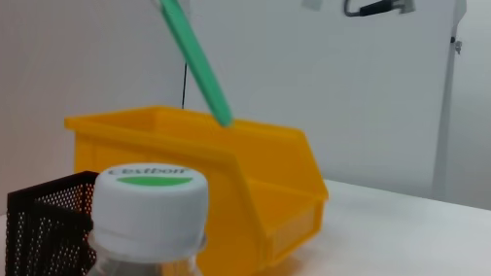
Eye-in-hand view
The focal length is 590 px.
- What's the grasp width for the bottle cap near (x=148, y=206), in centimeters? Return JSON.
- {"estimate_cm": 3.1}
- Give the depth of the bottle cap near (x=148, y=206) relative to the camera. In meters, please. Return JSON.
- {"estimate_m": 0.153}
